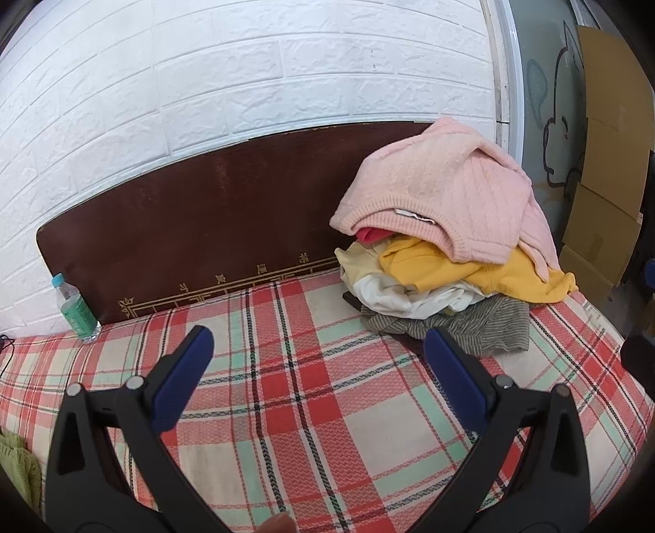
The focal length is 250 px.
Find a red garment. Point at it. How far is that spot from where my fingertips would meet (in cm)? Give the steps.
Where the fingertips would meet: pixel (317, 325), depth ≈ 13.1 cm
Red garment: pixel (367, 235), depth ≈ 30.9 cm
Ahead = object depth - fingertip depth = 30.9 - 13.1 = 17.8 cm
Right of the fingertips ≈ 6.2 cm
Down from the fingertips ≈ -6.4 cm
Distance = sqrt(ahead^2 + right^2 + down^2) = sqrt(17.8^2 + 6.2^2 + (-6.4)^2) = 19.9 cm
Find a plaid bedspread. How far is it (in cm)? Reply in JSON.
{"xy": [310, 415], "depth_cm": 24.6}
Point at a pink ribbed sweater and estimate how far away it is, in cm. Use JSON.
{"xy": [446, 174], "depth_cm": 28.9}
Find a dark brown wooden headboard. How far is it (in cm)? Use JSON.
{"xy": [199, 228], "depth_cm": 37.7}
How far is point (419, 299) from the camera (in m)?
0.28
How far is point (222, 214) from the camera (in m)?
0.38
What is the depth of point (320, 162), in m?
0.38
